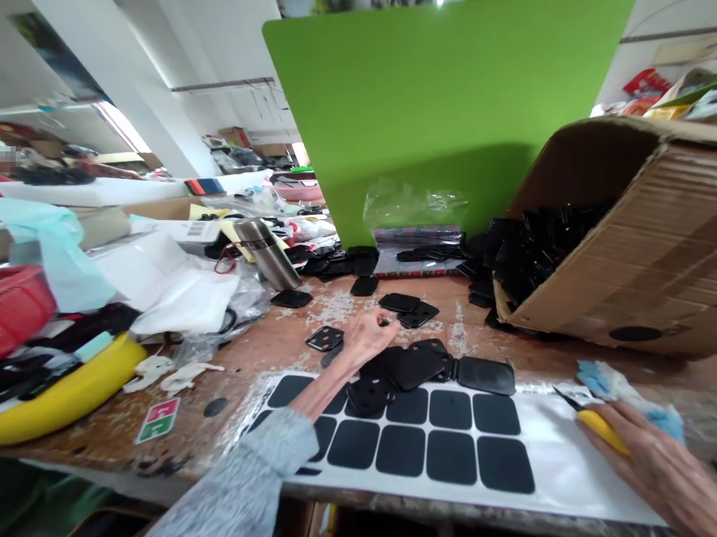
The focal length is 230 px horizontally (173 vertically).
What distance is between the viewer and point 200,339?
1.651 feet

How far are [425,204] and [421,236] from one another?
0.379 feet

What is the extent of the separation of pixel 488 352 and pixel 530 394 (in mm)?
92

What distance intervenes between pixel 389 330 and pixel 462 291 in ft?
0.869

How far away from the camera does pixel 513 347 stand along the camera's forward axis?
36.0cm

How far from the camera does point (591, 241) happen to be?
0.645 ft

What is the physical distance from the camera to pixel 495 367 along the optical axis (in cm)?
32.6

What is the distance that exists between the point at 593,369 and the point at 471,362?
179 millimetres

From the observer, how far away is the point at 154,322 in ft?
1.731

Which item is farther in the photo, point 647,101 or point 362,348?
point 647,101

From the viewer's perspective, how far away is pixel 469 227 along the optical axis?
620 millimetres

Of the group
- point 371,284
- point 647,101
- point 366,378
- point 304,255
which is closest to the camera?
point 366,378

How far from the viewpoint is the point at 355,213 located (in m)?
0.632

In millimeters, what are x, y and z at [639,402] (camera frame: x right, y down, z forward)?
(346, 224, 227)

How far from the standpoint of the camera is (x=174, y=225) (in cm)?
68.2

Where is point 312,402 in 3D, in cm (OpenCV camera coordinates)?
(-4.3, 17.9, 25.4)

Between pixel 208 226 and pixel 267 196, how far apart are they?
25.06 inches

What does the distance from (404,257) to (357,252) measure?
159mm

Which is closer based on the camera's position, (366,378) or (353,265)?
(366,378)

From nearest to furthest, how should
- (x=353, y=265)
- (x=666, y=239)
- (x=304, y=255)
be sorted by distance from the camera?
(x=666, y=239)
(x=353, y=265)
(x=304, y=255)

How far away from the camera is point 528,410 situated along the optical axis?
0.275 m

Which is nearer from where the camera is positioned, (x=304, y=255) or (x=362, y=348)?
(x=362, y=348)

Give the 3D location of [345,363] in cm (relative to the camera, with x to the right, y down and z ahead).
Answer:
(-1.2, 14.7, 28.5)
